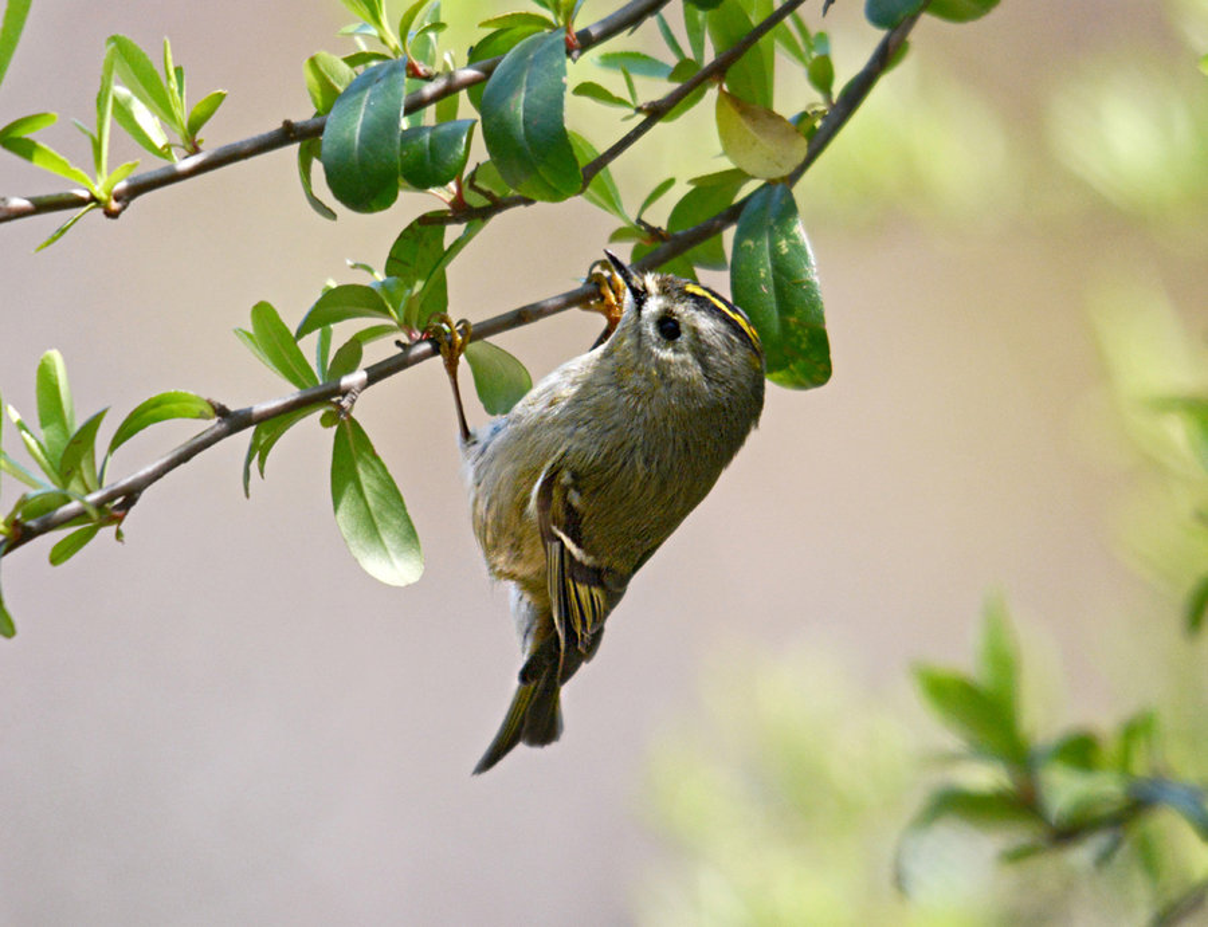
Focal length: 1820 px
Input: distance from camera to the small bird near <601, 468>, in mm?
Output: 292 millimetres
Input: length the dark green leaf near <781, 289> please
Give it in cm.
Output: 2.5 centimetres
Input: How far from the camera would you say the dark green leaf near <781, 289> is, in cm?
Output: 22.6 centimetres
